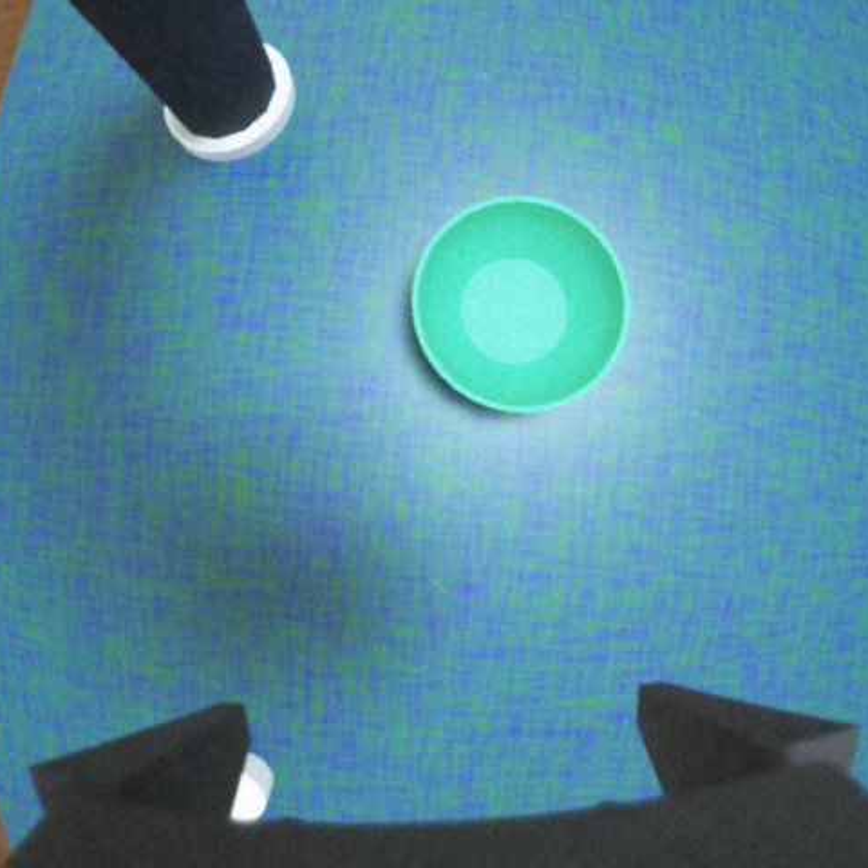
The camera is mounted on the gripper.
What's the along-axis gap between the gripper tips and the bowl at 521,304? 28.2 centimetres
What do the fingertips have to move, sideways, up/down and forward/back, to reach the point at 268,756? 12.1 centimetres to the left, 19.4 centimetres down, 28.1 centimetres forward
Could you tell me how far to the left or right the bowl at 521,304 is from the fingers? 5.7 centimetres to the right
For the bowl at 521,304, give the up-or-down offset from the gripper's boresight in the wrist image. 12.2 centimetres up
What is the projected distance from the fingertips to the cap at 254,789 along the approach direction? 25.2 centimetres
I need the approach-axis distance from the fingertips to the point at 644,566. 28.4 centimetres
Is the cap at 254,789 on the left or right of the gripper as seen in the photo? left
